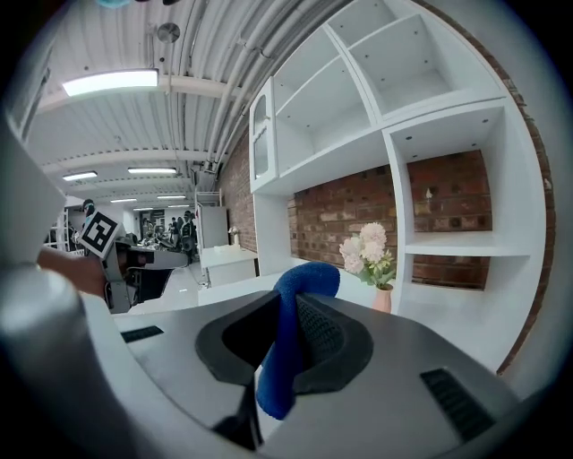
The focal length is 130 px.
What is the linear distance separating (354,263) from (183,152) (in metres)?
3.75

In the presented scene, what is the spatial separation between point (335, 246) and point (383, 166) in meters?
0.46

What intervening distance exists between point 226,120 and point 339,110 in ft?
6.45

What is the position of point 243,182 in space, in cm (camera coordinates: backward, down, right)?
(-186.1, -62.5, -64.3)

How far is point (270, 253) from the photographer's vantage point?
83.3 cm

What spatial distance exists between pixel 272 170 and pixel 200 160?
3.29 m

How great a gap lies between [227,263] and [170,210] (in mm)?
3978

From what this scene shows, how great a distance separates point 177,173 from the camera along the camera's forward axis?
275.8 centimetres

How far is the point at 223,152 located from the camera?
88.09 inches

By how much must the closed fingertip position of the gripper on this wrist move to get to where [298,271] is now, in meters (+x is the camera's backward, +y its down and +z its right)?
(0.000, -0.016, 0.016)

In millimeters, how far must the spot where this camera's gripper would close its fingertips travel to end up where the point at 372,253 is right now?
219

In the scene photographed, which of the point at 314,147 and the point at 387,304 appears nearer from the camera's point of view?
the point at 387,304

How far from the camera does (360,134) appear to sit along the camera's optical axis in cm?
26.0

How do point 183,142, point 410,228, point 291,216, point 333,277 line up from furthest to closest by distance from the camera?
point 183,142 > point 291,216 > point 410,228 > point 333,277

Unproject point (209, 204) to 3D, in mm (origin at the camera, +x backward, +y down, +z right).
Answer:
(-3081, -516, -1923)

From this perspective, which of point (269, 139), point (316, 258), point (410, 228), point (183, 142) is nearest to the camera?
point (410, 228)

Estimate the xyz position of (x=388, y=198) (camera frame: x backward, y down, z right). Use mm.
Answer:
(-473, -110, 408)

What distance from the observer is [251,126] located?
0.75 metres

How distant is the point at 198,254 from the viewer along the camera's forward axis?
12.746 ft

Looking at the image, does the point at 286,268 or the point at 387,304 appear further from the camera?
the point at 286,268

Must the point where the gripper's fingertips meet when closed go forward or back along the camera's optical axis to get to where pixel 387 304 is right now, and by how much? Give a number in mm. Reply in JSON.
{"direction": "forward", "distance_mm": 170}

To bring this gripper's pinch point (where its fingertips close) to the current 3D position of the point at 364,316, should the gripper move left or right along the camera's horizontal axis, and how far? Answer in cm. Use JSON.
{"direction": "right", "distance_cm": 5.1}

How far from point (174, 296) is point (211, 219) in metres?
1.55

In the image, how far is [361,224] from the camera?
0.58 m

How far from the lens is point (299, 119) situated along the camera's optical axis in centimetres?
57.2

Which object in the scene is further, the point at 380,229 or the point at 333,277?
the point at 380,229

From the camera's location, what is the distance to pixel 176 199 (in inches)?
142.99
